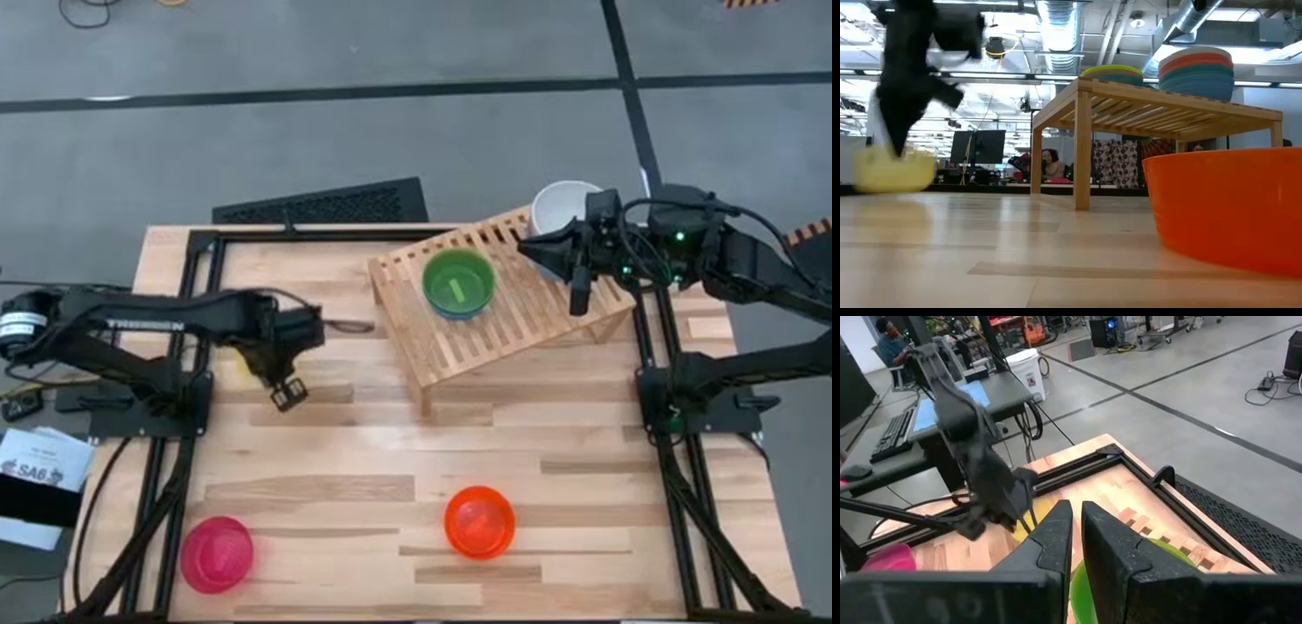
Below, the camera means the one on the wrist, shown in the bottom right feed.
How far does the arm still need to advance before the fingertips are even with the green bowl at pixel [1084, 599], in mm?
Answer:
113 mm
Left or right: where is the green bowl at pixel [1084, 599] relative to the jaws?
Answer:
right
